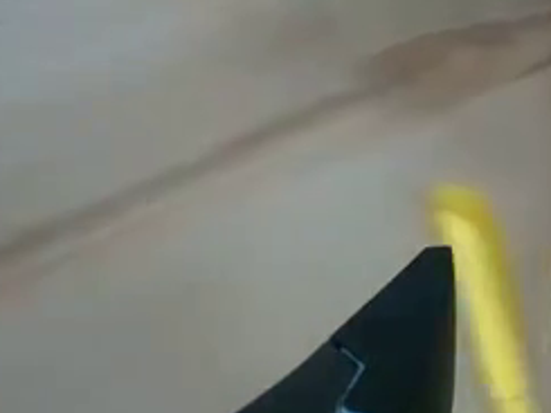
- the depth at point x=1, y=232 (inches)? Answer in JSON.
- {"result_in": 6.6}
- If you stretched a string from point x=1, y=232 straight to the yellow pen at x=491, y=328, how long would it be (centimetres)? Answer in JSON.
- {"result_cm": 12.7}
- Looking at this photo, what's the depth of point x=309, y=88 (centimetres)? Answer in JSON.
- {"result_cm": 19.5}
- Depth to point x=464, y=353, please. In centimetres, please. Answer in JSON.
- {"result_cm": 20.6}
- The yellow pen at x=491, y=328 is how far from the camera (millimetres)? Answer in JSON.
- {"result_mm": 205}
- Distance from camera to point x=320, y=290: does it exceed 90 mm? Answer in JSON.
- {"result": true}
